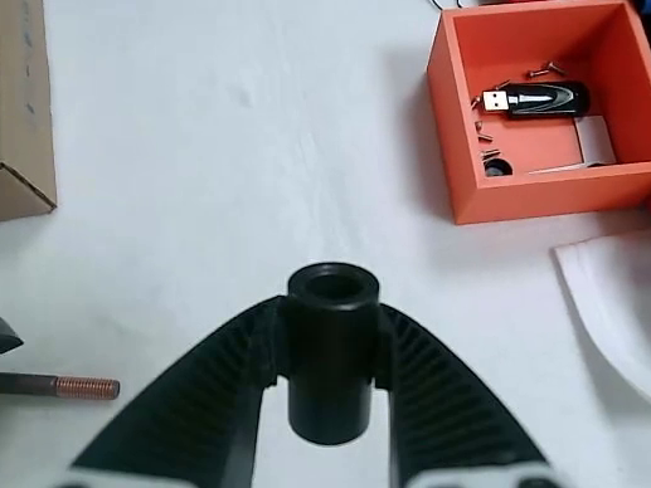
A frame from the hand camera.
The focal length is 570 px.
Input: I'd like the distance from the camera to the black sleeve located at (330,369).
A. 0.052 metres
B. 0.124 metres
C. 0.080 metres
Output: B
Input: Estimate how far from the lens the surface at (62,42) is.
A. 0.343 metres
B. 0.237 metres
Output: A
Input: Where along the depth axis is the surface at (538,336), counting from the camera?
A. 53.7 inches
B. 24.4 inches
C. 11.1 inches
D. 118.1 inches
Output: C
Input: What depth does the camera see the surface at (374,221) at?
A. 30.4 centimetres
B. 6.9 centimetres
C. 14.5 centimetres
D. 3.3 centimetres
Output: A
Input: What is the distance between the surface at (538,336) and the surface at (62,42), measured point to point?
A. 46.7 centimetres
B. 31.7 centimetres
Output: B
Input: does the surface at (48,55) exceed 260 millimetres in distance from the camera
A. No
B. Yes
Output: B
